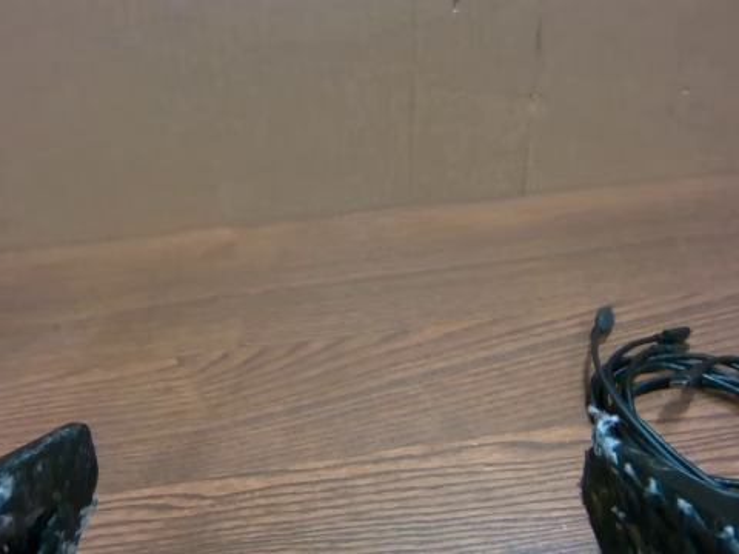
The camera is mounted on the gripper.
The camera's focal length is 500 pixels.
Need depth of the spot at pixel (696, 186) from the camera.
~645 millimeters
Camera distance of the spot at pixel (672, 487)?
~74 millimeters
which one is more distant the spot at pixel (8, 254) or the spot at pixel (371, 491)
the spot at pixel (8, 254)
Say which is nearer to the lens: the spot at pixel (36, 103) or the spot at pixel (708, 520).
the spot at pixel (708, 520)
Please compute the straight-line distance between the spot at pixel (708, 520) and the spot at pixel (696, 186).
~700 millimeters
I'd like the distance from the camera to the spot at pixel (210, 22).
~507 millimeters
